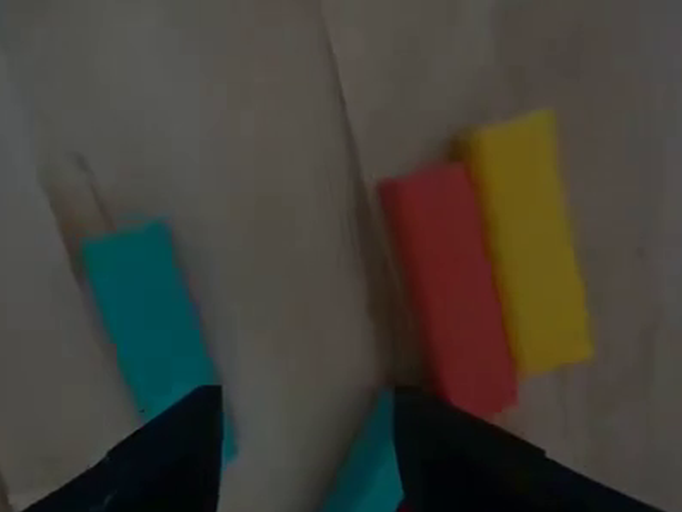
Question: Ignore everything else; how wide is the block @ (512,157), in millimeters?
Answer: around 24 mm

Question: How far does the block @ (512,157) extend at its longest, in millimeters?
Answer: around 73 mm

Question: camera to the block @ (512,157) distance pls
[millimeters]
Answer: around 157 mm

